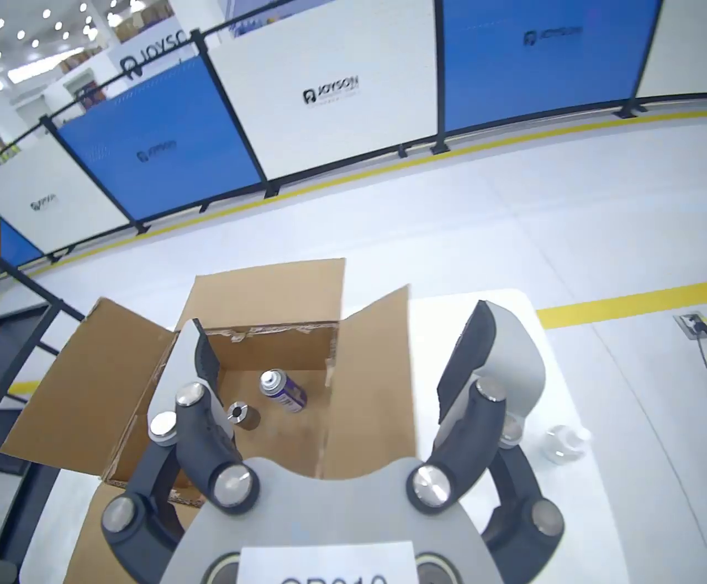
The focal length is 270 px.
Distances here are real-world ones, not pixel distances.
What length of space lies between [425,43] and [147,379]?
235.0cm

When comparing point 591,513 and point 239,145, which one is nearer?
point 591,513

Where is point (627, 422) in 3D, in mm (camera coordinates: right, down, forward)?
(930, 426, 809)

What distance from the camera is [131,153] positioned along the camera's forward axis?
206.3 cm

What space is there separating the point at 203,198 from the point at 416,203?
1895 millimetres

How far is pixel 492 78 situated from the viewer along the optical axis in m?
1.82

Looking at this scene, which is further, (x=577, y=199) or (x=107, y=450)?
(x=577, y=199)

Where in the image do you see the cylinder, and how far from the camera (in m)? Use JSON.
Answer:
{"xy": [243, 417], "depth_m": 0.448}

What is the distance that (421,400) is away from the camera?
43.5 centimetres

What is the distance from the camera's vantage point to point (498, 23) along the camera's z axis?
156.8 cm

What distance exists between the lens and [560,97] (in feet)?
6.20

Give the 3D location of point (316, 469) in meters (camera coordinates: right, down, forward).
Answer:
(-0.044, 0.273, 0.410)

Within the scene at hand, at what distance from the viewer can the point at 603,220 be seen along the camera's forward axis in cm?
134.6

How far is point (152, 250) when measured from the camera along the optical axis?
2.21 m

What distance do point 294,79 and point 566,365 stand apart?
2.28 meters

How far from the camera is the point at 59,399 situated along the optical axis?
30.5 centimetres

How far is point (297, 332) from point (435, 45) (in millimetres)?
2242

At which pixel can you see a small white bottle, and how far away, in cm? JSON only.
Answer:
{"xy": [563, 442], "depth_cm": 28.0}

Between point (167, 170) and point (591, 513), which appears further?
point (167, 170)

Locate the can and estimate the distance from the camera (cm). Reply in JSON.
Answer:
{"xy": [282, 392], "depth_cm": 41.8}
